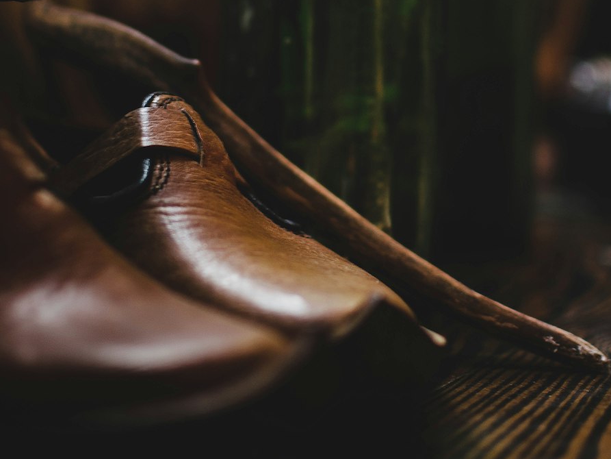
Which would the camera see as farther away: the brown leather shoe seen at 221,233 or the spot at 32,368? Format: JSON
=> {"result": "brown leather shoe seen at 221,233"}
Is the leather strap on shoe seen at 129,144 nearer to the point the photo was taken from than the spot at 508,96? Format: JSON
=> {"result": true}
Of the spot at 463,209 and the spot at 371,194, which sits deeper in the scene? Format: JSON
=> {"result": "spot at 463,209"}
